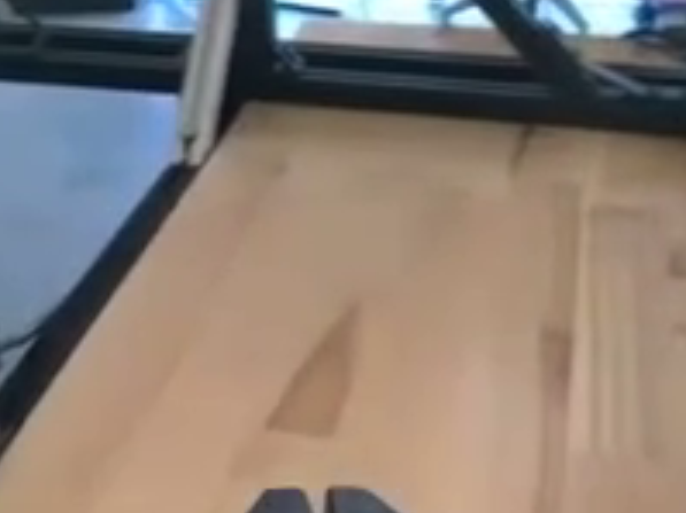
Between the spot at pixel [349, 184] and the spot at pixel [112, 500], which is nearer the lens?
The spot at pixel [112, 500] is in front.

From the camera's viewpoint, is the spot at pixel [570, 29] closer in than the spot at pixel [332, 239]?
no

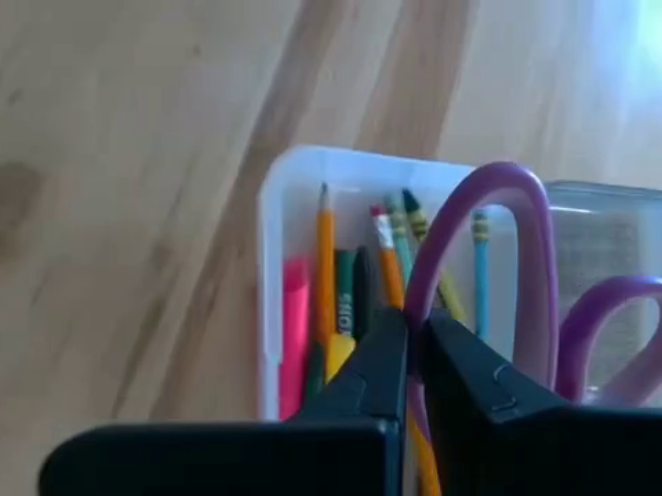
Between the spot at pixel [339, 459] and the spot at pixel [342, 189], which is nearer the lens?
The spot at pixel [339, 459] is in front.

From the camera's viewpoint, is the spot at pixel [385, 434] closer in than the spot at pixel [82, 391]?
yes

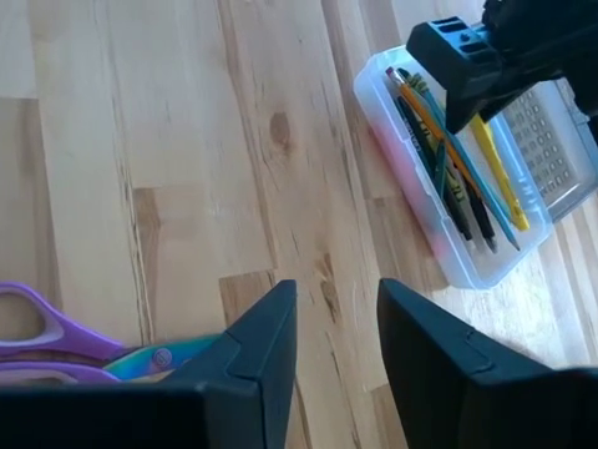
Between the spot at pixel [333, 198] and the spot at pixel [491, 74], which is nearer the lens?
The spot at pixel [491, 74] is in front.

